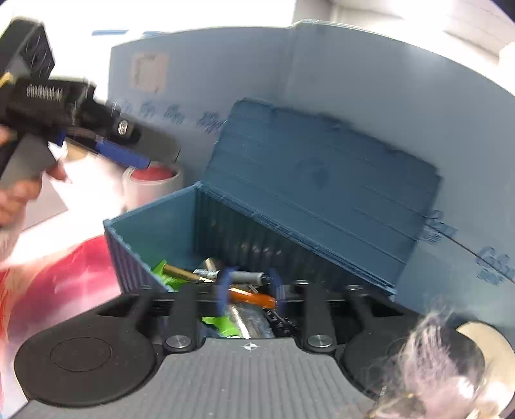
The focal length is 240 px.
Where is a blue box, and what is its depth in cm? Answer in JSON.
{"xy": [299, 194], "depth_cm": 18.5}
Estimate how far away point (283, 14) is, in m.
2.248
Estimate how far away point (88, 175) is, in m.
0.410
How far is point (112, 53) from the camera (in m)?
0.378
